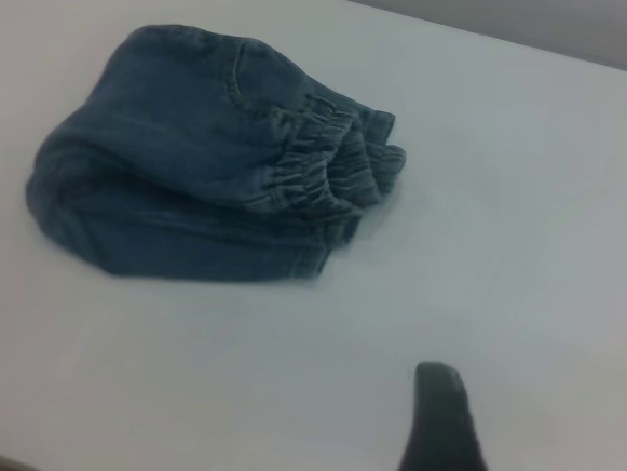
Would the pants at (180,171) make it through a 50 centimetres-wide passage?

Yep

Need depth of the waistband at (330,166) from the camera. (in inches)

The waistband at (330,166) lies at roughly 19.2 inches from the camera.

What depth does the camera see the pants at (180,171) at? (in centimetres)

The pants at (180,171) is at a depth of 47.9 centimetres.

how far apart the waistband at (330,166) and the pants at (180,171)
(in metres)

The actual distance between the waistband at (330,166) and the pants at (180,171) is close to 0.109 metres.

